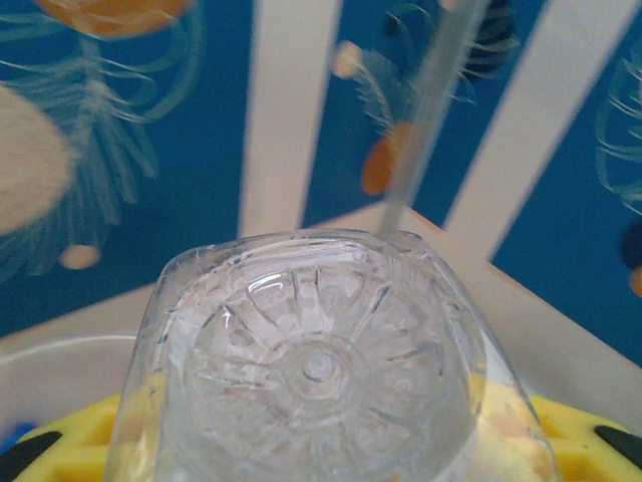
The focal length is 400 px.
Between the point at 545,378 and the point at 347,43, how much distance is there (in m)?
0.700

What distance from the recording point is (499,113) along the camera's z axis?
680mm

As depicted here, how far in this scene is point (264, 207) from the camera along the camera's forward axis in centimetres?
63.9

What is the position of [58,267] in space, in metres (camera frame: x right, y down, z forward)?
(-0.313, 0.032, 0.465)

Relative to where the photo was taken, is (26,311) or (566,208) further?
(566,208)

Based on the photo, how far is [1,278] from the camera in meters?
0.429

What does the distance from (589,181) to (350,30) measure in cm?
42.9

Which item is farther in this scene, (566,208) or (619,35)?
(566,208)

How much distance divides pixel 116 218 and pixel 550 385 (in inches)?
31.44

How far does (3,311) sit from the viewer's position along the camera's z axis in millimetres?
452

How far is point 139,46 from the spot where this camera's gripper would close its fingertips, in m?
0.414

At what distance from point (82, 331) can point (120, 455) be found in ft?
1.898

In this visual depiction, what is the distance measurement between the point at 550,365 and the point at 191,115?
2.461ft

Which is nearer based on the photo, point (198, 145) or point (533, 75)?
point (198, 145)

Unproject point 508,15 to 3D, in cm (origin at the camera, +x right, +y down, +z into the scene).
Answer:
(29.8, -35.9, 62.4)

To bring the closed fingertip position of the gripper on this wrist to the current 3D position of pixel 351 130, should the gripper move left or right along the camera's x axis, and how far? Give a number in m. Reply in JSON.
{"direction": "right", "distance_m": 0.049}

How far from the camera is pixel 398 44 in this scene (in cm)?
62.6

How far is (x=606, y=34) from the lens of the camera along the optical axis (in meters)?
0.540

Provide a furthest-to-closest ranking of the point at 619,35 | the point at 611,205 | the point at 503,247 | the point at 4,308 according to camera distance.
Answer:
the point at 503,247, the point at 611,205, the point at 619,35, the point at 4,308

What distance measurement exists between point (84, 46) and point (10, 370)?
0.282 metres

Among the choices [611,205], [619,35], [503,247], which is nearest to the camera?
[619,35]

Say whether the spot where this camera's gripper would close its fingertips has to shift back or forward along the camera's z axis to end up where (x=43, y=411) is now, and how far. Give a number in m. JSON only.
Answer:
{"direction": "forward", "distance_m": 0.223}

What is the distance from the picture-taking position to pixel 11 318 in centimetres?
46.3

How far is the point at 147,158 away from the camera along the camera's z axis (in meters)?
0.460

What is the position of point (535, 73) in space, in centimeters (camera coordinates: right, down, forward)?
(33.8, -26.4, 61.9)

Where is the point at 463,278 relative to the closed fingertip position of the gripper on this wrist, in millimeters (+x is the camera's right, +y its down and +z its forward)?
(298, 46, 737)

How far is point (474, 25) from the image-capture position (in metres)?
0.666
